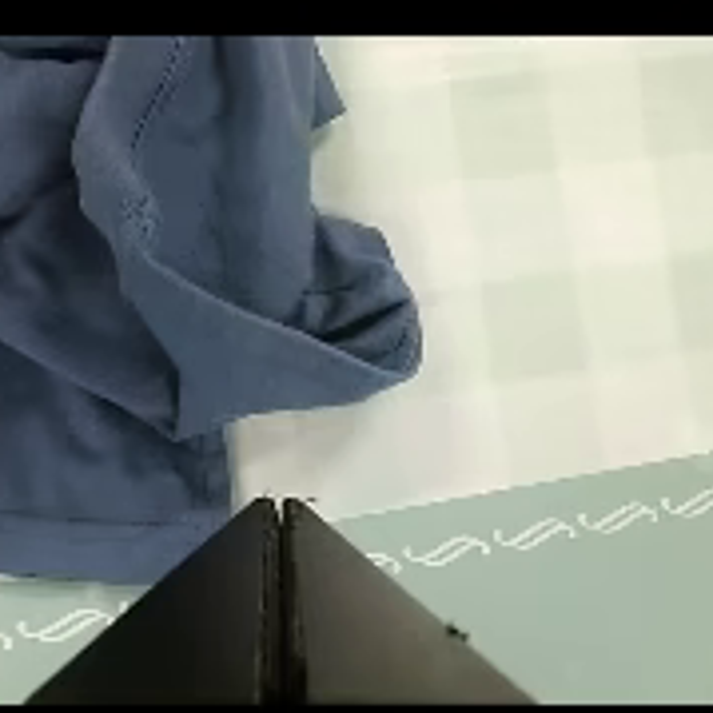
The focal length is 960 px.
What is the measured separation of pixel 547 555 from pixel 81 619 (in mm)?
169

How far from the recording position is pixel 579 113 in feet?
1.219

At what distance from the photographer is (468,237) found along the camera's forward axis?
358 millimetres

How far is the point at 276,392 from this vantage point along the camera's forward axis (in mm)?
320

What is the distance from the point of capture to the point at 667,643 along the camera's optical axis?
1.198 ft

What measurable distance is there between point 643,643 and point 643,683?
1.5cm

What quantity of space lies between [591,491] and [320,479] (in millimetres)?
103

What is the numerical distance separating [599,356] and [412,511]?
0.093 meters

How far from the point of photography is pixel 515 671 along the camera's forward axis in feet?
1.152

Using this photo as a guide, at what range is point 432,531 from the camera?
0.347 metres

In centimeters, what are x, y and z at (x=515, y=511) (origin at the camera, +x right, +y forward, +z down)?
(5.8, 35.5, 5.7)

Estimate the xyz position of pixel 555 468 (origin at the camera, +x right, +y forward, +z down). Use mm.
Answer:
(74, 360, 42)

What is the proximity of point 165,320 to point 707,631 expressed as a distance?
9.27 inches

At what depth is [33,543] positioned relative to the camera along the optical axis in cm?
31.2

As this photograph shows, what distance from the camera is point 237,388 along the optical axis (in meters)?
0.316

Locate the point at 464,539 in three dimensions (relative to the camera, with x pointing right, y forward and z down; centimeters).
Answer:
(3.9, 35.0, 6.7)

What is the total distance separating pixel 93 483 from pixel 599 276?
0.201 meters

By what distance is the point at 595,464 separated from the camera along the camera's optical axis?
0.364 meters
